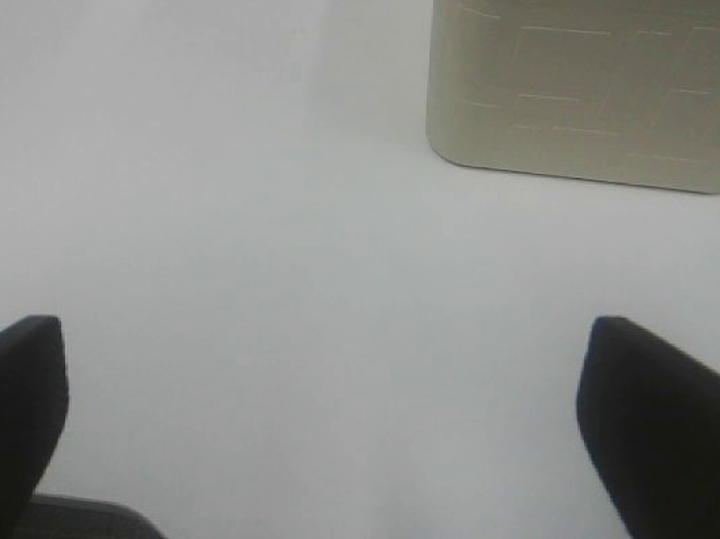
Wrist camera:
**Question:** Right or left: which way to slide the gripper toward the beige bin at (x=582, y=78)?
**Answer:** right

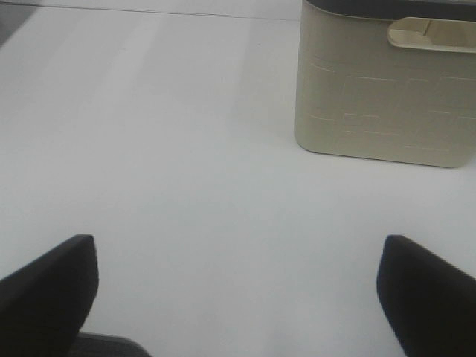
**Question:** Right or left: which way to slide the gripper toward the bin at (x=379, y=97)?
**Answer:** right

